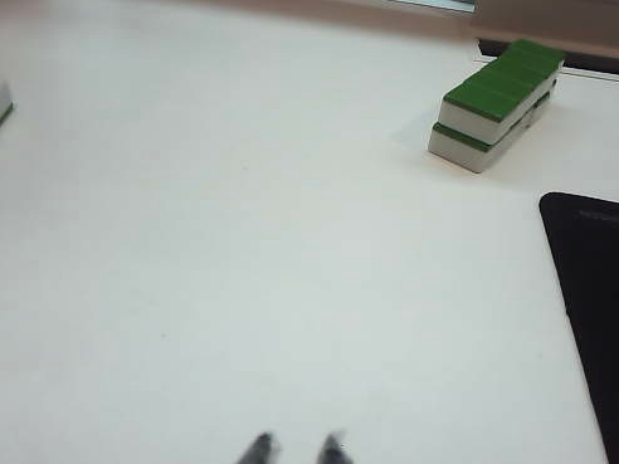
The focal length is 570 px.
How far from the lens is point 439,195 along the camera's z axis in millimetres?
367

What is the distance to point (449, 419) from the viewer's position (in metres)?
0.24

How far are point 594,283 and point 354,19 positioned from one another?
414 mm

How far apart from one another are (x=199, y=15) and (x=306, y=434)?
0.46 meters

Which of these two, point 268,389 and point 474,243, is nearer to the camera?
point 268,389

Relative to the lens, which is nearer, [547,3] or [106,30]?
[106,30]

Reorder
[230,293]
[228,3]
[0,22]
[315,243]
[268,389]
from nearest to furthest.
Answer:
[268,389], [230,293], [315,243], [0,22], [228,3]

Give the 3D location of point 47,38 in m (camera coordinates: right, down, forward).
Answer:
(-0.214, -0.159, 0.487)

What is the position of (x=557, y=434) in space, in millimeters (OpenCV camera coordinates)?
(105, 86, 235)

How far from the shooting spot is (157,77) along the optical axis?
17.91 inches

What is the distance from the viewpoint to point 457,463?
0.22m

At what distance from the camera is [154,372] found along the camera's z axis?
9.61 inches

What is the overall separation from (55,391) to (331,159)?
223mm

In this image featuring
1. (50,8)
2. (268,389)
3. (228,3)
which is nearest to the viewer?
(268,389)

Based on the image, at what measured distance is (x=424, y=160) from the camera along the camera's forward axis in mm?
400

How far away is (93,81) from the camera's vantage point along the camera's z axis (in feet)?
1.44

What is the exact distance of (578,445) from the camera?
9.11 inches

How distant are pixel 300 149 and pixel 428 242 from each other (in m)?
0.12

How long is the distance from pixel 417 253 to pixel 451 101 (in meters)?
0.12

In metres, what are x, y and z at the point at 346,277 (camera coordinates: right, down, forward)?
(0.019, 0.024, 0.298)

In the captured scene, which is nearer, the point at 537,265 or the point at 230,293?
the point at 230,293

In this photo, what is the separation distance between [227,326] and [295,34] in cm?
37.5

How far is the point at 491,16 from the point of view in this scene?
62.9cm
